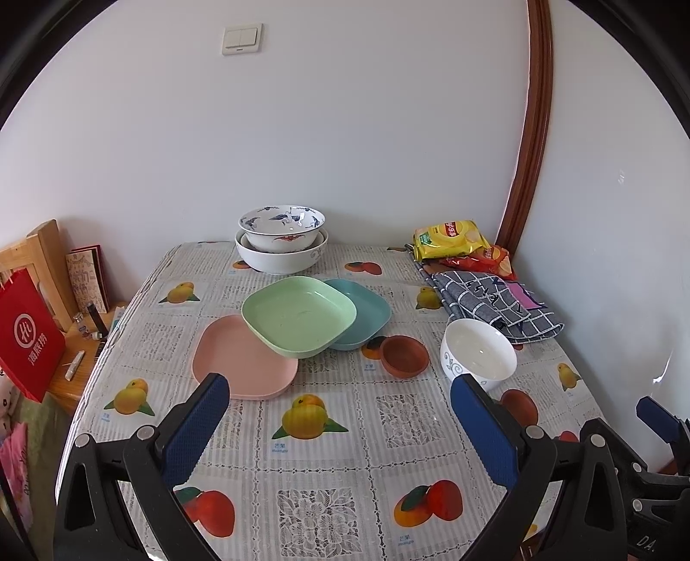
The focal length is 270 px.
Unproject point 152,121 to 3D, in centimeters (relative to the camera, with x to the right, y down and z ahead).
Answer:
(-47.0, -44.5, 41.9)

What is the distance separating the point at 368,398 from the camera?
0.33 meters

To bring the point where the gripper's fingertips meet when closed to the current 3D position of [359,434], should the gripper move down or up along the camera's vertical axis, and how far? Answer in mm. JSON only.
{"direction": "down", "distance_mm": 124}

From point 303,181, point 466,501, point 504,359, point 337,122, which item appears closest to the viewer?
point 466,501

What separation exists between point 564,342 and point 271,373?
0.73 m

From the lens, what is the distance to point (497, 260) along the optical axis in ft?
1.89

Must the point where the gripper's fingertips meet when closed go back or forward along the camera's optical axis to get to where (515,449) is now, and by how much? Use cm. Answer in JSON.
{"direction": "back", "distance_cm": 7.4}

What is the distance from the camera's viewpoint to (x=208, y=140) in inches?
19.27

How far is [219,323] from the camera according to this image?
37.3 cm

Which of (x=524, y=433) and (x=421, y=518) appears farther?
(x=421, y=518)

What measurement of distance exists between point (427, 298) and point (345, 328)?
0.25m

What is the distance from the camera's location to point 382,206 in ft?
2.16

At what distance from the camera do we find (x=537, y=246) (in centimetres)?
62.5

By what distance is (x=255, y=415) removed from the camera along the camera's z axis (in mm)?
290

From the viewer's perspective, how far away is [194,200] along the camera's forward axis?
1.858ft

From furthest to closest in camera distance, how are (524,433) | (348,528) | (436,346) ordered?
(436,346) → (348,528) → (524,433)

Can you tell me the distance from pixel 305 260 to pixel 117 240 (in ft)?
1.99

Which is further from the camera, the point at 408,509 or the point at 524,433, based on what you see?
the point at 408,509

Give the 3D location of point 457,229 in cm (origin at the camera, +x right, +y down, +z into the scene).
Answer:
(28.7, -17.5, 59.1)

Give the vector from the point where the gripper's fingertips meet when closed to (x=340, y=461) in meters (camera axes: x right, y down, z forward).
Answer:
(0.000, 0.143, 0.125)

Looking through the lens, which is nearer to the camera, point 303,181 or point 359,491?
point 359,491

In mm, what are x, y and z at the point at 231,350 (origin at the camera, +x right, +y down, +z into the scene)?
(-157, 72, 355)

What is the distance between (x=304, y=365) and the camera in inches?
14.34

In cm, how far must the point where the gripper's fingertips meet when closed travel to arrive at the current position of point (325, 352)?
25.9

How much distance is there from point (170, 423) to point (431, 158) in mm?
730

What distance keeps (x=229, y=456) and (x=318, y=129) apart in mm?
642

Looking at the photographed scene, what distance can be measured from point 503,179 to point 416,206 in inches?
12.32
